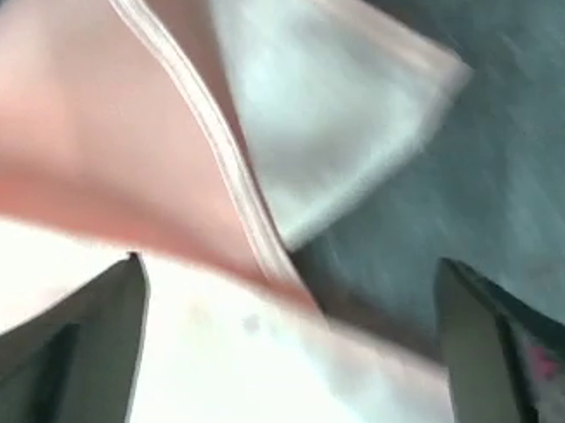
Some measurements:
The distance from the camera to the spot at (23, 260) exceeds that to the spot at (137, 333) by 6.2cm.
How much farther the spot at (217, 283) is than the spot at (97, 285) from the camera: 7.1cm.
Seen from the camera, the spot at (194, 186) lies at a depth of 19.5cm.
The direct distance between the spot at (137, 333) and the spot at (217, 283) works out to 5.8cm.
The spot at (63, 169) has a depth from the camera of 19.9cm.
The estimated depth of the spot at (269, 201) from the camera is 19.5cm.
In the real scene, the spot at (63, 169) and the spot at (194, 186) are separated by 3.9cm, point to point.
